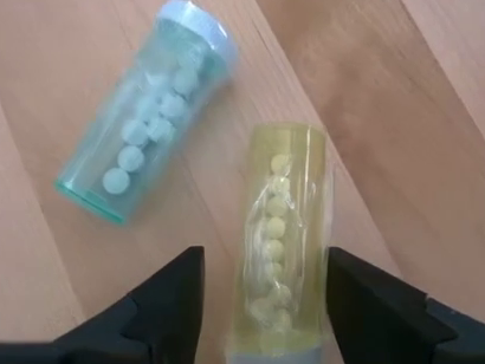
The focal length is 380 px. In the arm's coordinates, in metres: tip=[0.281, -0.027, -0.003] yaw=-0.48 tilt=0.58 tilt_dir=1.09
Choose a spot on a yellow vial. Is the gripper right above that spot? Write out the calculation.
Yellow vial: at (277, 259)
Going straight down, the gripper lands at: (270, 269)
Error right in the picture ≈ 0.002 m
Error up in the picture ≈ 0.002 m
Picture right, in the arm's axes = (cos(yaw), sin(yaw)) = (cos(-0.48), sin(-0.48)) = (0.887, -0.462)
Picture up, in the arm's axes = (-sin(yaw), cos(yaw)) = (0.462, 0.887)
Move = error right × picture right + error up × picture up = 0.002 × (0.887, -0.462) + 0.002 × (0.462, 0.887) = (0.003, 0.001) m
Goal = tip + move = (0.281, -0.027) + (0.003, 0.001) = (0.284, -0.026) m
Distance to move = √(0.003² + 0.001²) = 0.003 m
Lined up (within 0.02 m)? 0.003 < 0.02, so yes
